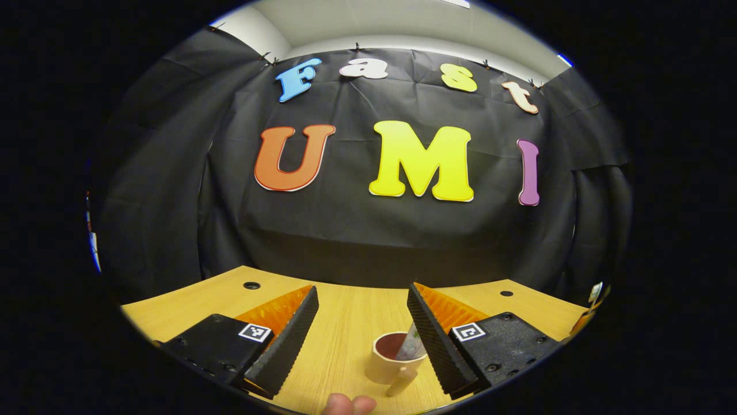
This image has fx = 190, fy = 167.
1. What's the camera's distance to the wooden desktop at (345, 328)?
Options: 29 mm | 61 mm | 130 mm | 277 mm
277 mm
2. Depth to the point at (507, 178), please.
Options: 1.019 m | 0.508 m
0.508 m
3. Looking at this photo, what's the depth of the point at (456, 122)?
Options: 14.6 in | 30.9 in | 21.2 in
21.2 in
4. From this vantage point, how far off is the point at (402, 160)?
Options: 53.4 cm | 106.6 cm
53.4 cm
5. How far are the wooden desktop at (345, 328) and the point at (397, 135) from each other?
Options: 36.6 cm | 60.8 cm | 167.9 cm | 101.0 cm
60.8 cm
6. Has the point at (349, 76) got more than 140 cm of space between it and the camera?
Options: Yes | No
No
